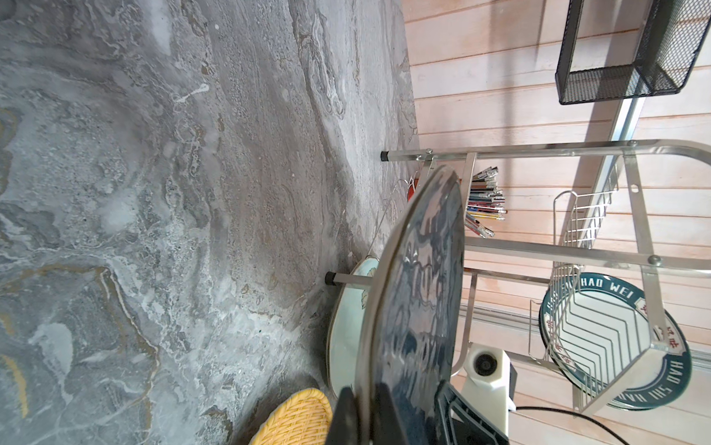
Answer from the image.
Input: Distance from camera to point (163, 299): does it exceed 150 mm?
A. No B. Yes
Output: B
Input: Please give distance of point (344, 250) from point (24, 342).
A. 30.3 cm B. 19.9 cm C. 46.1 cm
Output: A
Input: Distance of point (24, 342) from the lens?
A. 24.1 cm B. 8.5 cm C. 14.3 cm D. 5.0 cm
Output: C
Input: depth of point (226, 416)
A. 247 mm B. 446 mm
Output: A
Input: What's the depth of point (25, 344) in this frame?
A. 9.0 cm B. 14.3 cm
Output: B
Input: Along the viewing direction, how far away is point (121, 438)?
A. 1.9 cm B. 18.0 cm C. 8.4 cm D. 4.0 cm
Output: B
